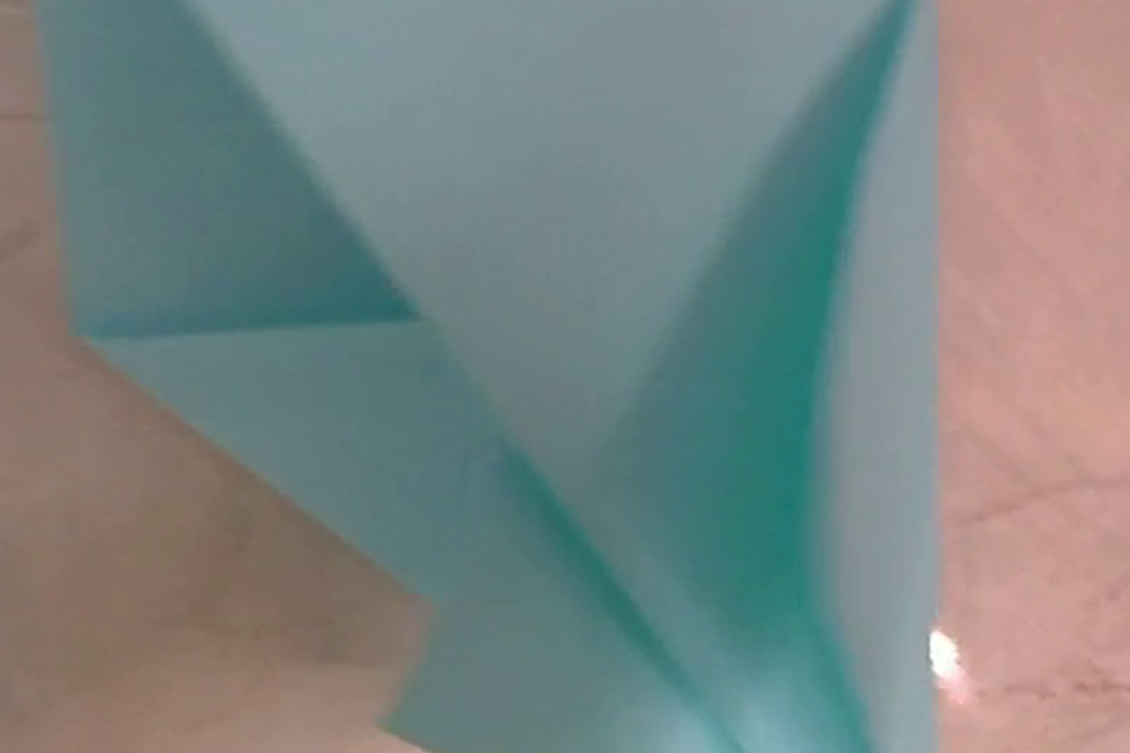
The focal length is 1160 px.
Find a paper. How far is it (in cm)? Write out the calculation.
Pixel: (489, 27)
Edges: (77, 316), (934, 316)
Size in pixels = 934 − 77 = 857 px
Physical size ≈ 10.2 cm
Distance = focal length × physical size / size in pixels = 1160 × 10.2 / 857 = 13.8 cm
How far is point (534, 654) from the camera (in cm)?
13.1
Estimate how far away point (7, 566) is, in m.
0.119
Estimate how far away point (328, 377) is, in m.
0.126
